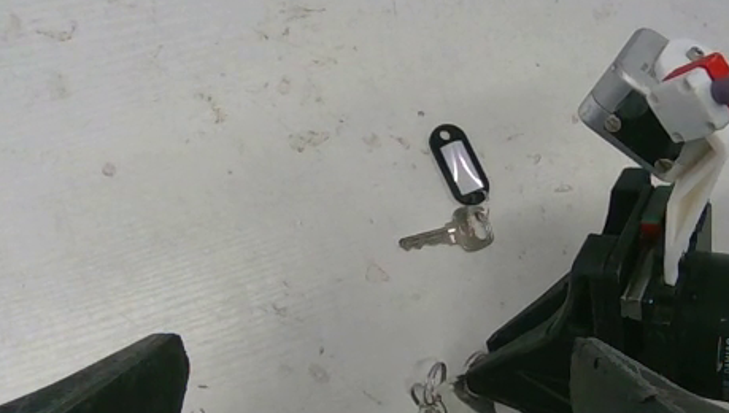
**I'm wondering how far the point at (512, 347) is from the point at (510, 37).
A) 20.1 centimetres
B) 33.8 centimetres
C) 12.0 centimetres
D) 56.8 centimetres**
A)

**Quick one: the point at (469, 388) nearer the lens than the point at (81, 407)?
A) Yes
B) No**
B)

**Estimate how far from the lens the point at (253, 46) is.
A) 20.8 centimetres
B) 70.3 centimetres
C) 129.2 centimetres
D) 38.2 centimetres**
D)

**Which of the point at (239, 191) and the point at (510, 37) is the camera farther from?
A) the point at (239, 191)
B) the point at (510, 37)**
B)

**Is the point at (553, 129) nearer the camera than the point at (512, 347) is?
A) Yes
B) No**
B)

